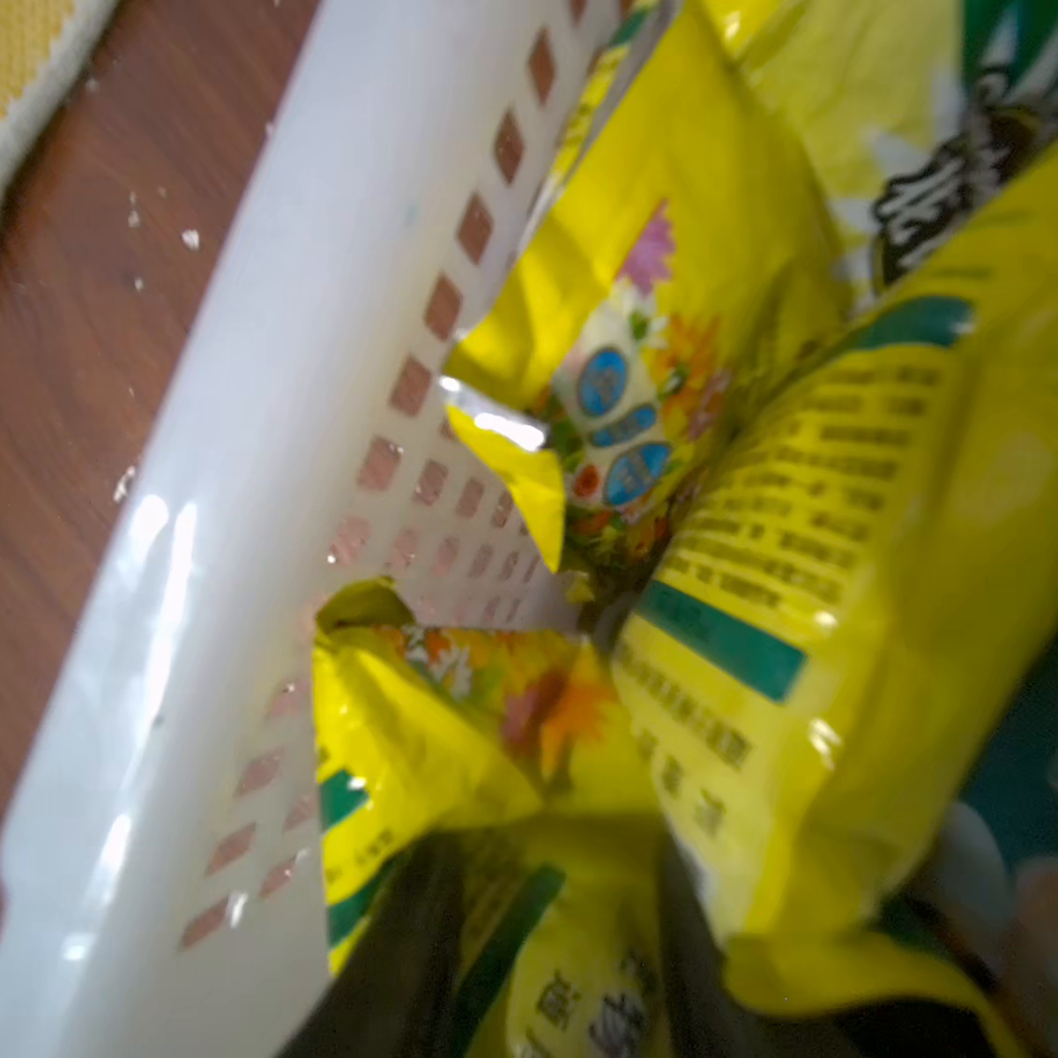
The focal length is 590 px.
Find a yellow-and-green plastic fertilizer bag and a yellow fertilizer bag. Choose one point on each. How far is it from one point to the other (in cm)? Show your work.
Yellow-and-green plastic fertilizer bag: pixel (417, 769), depth ≈ 6.7 cm
Yellow fertilizer bag: pixel (676, 258), depth ≈ 8.7 cm
Offset across the image ≈ 7.1 cm
Depth offset = 8.7 - 6.7 = 2.0 cm
Distance = √(offset across the image² + depth offset²) = √(7.1² + 2.0²) = 7.4 cm
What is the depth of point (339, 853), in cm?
6.9
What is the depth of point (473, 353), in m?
0.077
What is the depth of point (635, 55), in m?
0.081
